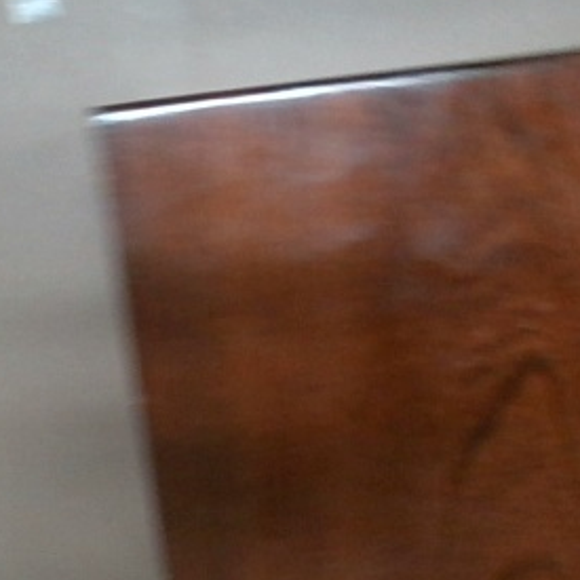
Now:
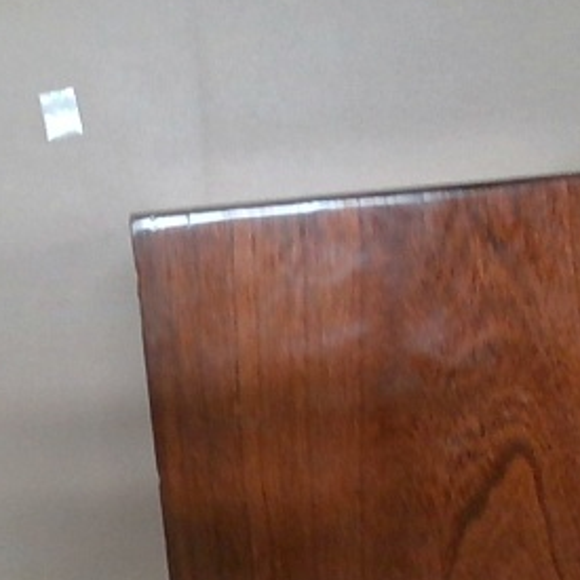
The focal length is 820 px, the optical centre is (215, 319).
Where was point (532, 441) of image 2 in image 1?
[551, 354]
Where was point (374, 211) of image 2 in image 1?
[374, 97]
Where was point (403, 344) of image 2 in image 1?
[408, 248]
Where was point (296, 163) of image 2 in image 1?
[294, 43]
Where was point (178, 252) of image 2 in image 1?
[148, 148]
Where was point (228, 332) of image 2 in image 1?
[210, 238]
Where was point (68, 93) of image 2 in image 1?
out of view
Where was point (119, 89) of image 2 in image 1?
out of view
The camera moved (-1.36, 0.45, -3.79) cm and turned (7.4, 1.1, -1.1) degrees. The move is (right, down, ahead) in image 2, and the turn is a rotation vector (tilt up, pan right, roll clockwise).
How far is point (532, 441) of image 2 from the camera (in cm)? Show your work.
Same point in image 1: (551, 354)
Lens distortion: small
Without the rotation = (551, 354) rotated by (-7.4, -1.1, 1.1) degrees = (536, 467)
Shift in y = 467 − 441 = 26 px
Pixels from centre = 467 − 319 = 148 px
Depth = (focal length × move down − pixels from centre × move ahead) / shift = (820 × 0.45 − 148 × (-3.79)) / 26 = (369 − (-560.92)) / 26 = 929.92 / 26 = 35.8 cm
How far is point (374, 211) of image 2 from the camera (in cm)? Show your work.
Same point in image 1: (374, 97)
Lens distortion: small
Without the rotation = (374, 97) rotated by (-7.4, -1.1, 1.1) degrees = (357, 211)
Shift in x = 357 − 374 = -17 px
Pixels from centre = 357 − 215 = 142 px
Depth = (focal length × move right − pixels from centre × move ahead) / shift = (820 × (-1.36) − 142 × (-3.79)) / (-17) = (-1115.2 − (-538.18)) / (-17) = -577.02 / (-17) = 33.9 cm
